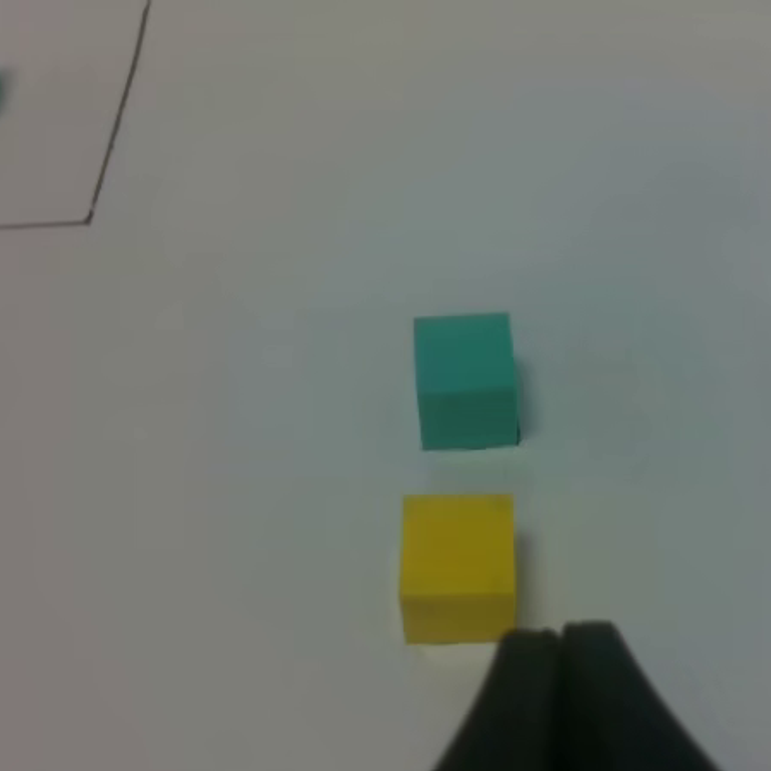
[request] Given a maximum fingertip travel of 40 cm, is the teal cube near <466, 368> out of reach of the gripper? Return a boolean.
[reply] false
[request] Which way does the yellow cube near <457, 574> have to go in the picture to reach the teal cube near <466, 368>? Up or down?
[reply] up
[request] Spatially speaking, is the yellow cube near <457, 574> on the right-hand side of the gripper? Return a boolean.
[reply] false
